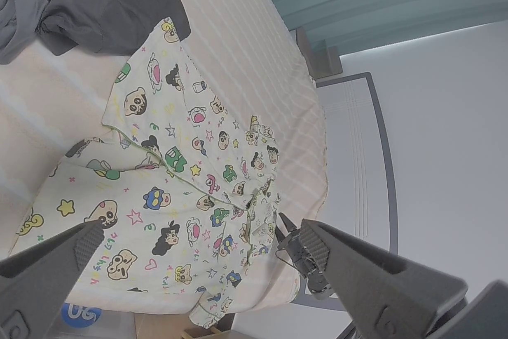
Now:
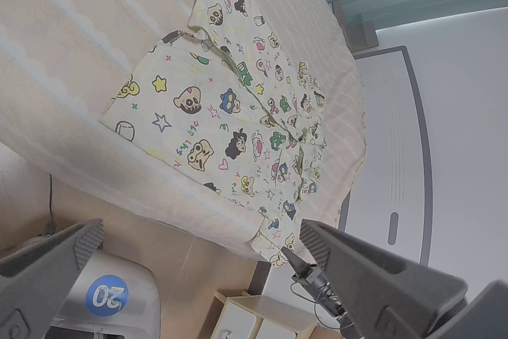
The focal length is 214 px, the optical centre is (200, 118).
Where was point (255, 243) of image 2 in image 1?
[193, 315]
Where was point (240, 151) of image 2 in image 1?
[171, 244]
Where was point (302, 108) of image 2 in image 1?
[252, 167]
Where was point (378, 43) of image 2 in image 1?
[341, 70]
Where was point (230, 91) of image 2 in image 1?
[155, 189]
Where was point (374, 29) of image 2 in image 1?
[338, 55]
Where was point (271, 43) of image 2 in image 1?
[213, 109]
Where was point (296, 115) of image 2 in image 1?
[244, 180]
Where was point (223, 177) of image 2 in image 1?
[152, 276]
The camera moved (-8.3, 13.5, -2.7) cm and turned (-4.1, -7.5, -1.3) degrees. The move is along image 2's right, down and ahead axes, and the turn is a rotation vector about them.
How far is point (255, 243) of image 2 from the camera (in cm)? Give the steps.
Same point in image 1: (193, 315)
Lens distortion: too large to triangulate
Depth by eye ≈ 41.3 cm
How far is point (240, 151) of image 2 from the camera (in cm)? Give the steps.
Same point in image 1: (171, 244)
Lens distortion: too large to triangulate
Depth by eye ≈ 38.4 cm
